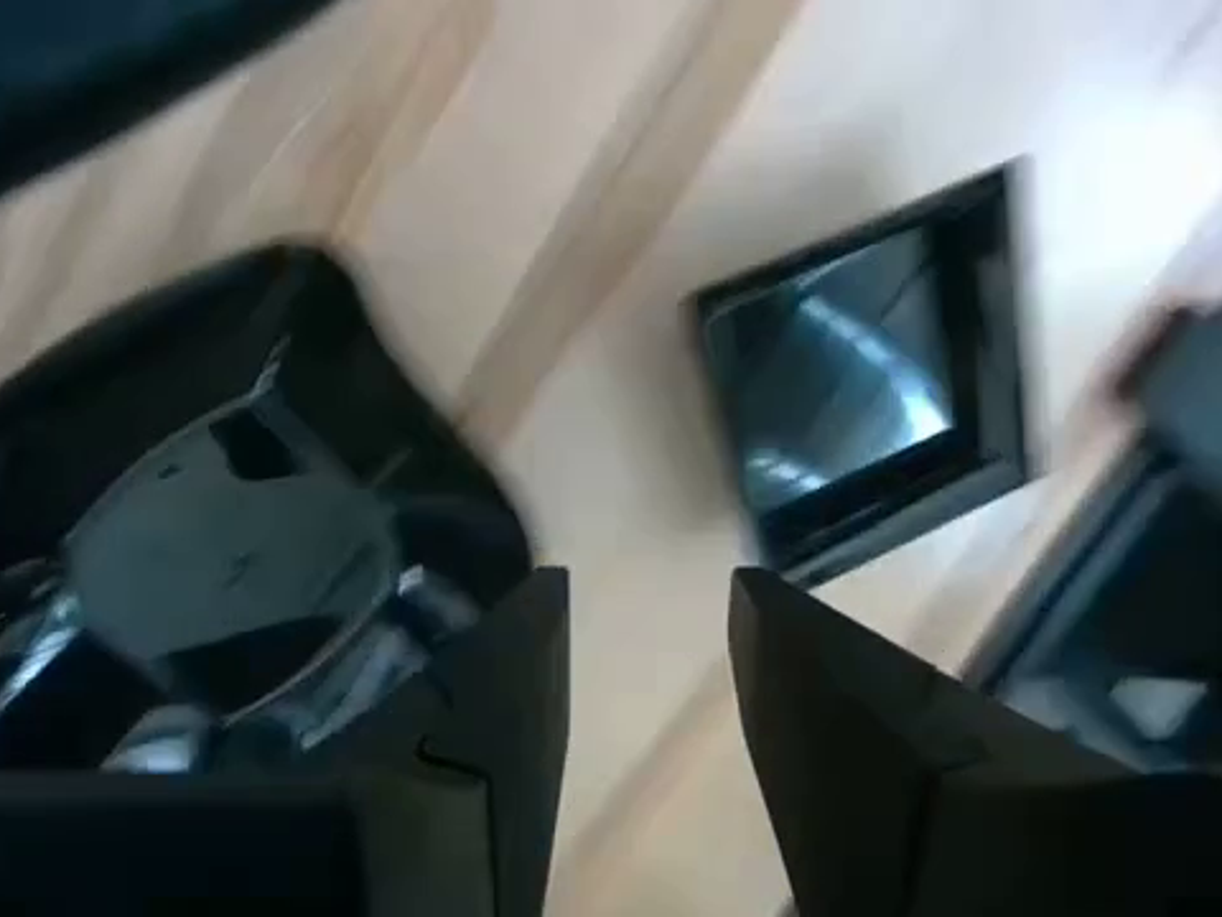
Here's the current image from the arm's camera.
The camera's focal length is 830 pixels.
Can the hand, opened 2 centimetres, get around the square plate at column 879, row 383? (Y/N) N.
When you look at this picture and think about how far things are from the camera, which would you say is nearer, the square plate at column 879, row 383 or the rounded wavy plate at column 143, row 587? rounded wavy plate
